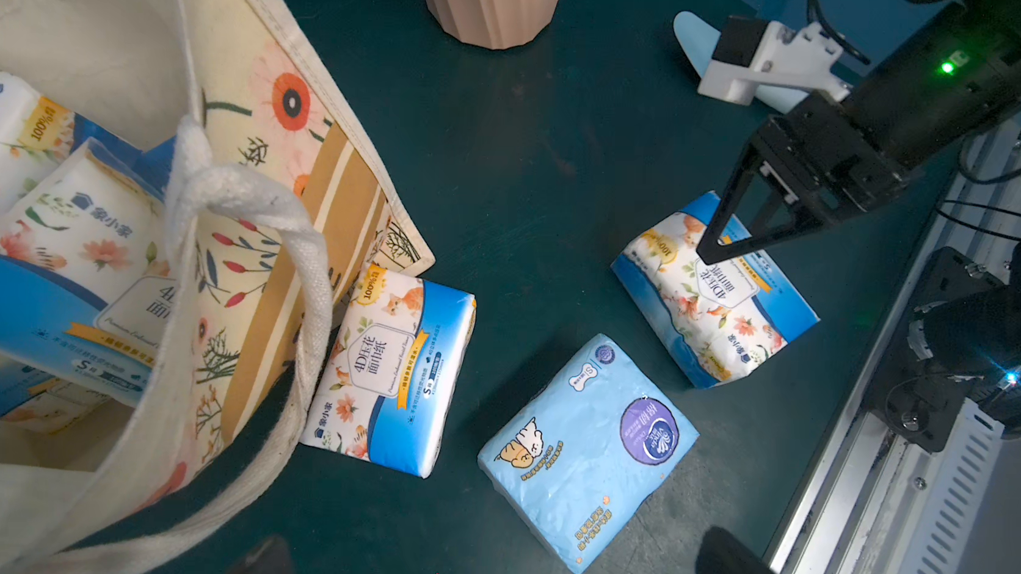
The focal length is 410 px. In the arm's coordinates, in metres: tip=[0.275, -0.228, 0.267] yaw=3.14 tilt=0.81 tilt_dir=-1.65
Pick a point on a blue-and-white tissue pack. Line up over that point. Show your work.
Blue-and-white tissue pack: at (589, 449)
Spot straight below the gripper: (469, 475)
Gap right in the picture ≈ 0.083 m
Gap up in the picture ≈ 0.017 m
Picture right, in the arm's axes = (cos(yaw), sin(yaw)) = (cos(3.14), sin(3.14)) = (-1.000, 0.002)
Picture up, in the arm's axes = (-sin(yaw), cos(yaw)) = (-0.002, -1.000)
Move = gap right · picture right + gap up · picture up = 0.083 · (-1.000, 0.002) + 0.017 · (-0.002, -1.000) = (-0.083, -0.017) m
Goal = tip + move = (0.275, -0.228) + (-0.083, -0.017) = (0.192, -0.245) m
Length of the move = √((-0.083)² + (-0.017)²) = 0.085 m
Lined up before the move (within 0.02 m)? 0.085 ≥ 0.02, so no
